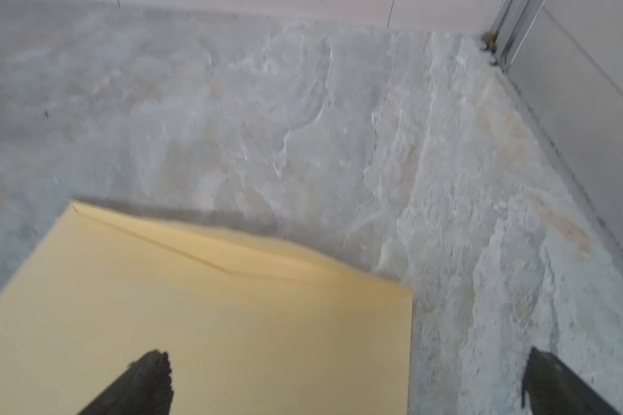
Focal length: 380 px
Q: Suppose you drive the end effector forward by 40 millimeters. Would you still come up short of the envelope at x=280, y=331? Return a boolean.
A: true
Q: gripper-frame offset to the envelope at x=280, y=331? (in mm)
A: 34 millimeters to the left; 88 millimeters down; 88 millimeters forward
